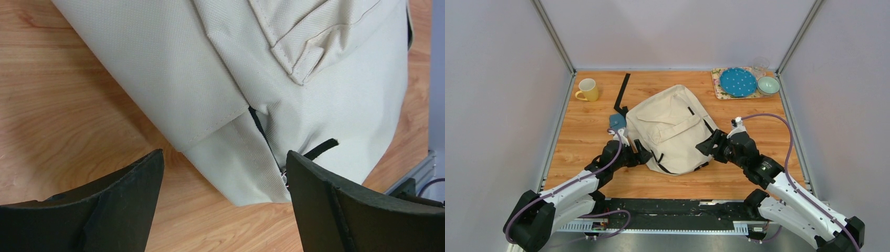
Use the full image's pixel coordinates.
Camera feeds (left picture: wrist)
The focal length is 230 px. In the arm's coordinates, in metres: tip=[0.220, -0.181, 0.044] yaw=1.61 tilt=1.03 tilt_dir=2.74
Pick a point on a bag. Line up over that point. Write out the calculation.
Bag: at (315, 73)
Spot straight below the gripper: (215, 153)
Error right in the picture: about 0.051 m
Error up in the picture: about 0.055 m
Picture right, in the arm's axes = (cos(yaw), sin(yaw)) = (cos(1.61), sin(1.61)) = (-0.039, 0.999)
Picture up, in the arm's axes = (-sin(yaw), cos(yaw)) = (-0.999, -0.039)
Move = error right * picture right + error up * picture up = 0.051 * (-0.039, 0.999) + 0.055 * (-0.999, -0.039) = (-0.057, 0.049) m
Target = tip + move = (0.220, -0.181) + (-0.057, 0.049) = (0.163, -0.132) m
Length of the move = sqrt((-0.057)^2 + 0.049^2) = 0.075 m
Lined up to begin with (within 0.02 m)? 0.075 >= 0.02, so no
